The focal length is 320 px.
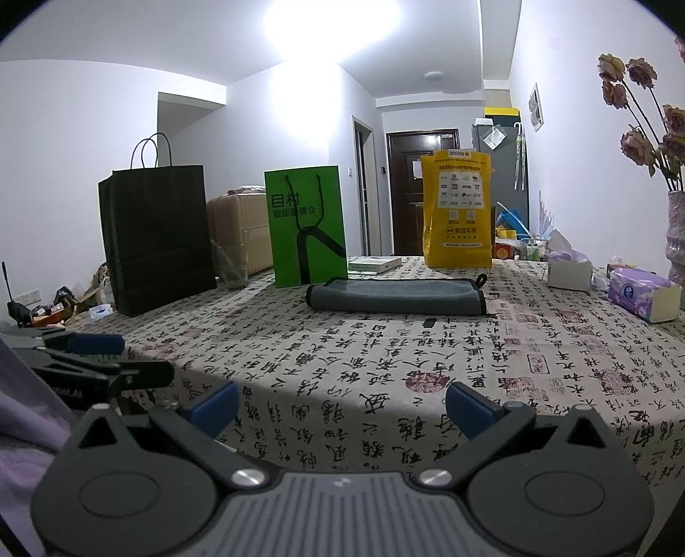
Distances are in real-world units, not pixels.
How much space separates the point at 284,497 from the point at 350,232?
373.7cm

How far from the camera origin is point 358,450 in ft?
0.925

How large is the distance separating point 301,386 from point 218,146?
400.3 cm

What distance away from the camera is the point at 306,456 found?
311 mm

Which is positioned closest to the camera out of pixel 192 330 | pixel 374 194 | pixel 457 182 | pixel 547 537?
pixel 547 537

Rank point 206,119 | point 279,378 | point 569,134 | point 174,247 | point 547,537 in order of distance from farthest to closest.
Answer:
point 206,119, point 569,134, point 174,247, point 279,378, point 547,537

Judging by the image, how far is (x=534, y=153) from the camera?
2.254 m

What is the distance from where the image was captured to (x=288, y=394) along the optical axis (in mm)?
304

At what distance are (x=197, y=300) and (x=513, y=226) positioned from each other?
2.796m

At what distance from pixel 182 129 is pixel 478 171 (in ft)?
14.263

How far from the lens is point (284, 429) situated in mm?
312

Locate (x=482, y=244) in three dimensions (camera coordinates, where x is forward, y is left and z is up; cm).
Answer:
(77.6, -36.1, 16.7)

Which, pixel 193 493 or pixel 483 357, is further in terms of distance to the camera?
pixel 483 357

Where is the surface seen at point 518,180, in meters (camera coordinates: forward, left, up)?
(2.770, -1.801, 1.327)

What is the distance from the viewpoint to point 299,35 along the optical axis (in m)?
2.260

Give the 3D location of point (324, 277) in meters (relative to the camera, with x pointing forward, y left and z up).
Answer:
(0.745, 0.049, 0.073)

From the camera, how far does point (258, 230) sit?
2.852 ft

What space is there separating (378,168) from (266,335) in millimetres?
4673

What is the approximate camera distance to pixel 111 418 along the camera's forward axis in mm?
66

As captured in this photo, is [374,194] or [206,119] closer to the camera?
[206,119]

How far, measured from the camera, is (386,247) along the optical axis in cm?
491.6

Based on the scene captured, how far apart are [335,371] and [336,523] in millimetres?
296
